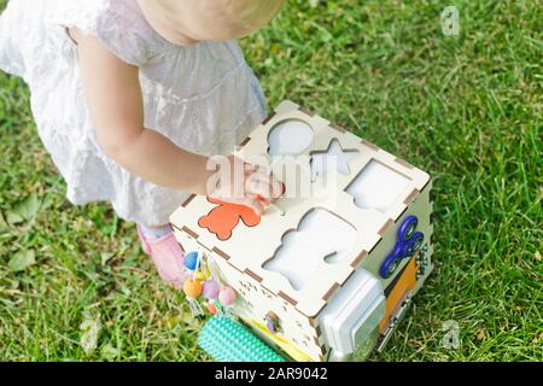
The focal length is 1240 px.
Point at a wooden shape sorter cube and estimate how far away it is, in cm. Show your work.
Position in the image: (317, 239)
Endpoints: (279, 106), (356, 355)
Span in pixels = sqrt((356 - 279)^2 + (355 - 106)^2) = 261 px
True span ≈ 29.2 cm
Depth = focal length * true span / span in pixels = 1240 * 29.2 / 261 = 138.7 cm
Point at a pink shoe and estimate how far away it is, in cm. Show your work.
Position in the image: (167, 258)
Endpoints: (139, 227), (182, 287)
Span in pixels = sqrt((182 - 139)^2 + (287 - 227)^2) = 74 px
True span ≈ 10.0 cm
Depth = focal length * true span / span in pixels = 1240 * 10.0 / 74 = 167.6 cm
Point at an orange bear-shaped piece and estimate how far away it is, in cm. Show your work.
Position in the image: (227, 218)
Endpoints: (198, 222), (260, 216)
Span in pixels = sqrt((260 - 198)^2 + (222 - 216)^2) = 62 px
True span ≈ 7.0 cm
Depth = focal length * true span / span in pixels = 1240 * 7.0 / 62 = 140.0 cm
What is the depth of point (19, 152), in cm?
185.4
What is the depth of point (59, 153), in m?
1.589
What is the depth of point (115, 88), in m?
1.338
